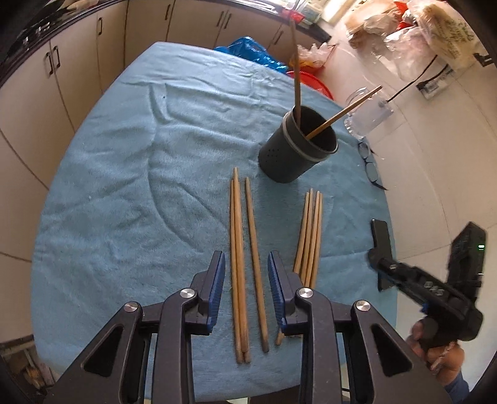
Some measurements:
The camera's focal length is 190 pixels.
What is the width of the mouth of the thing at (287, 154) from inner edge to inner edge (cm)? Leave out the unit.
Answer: 7
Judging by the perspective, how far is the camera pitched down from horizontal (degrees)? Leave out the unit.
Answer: 58
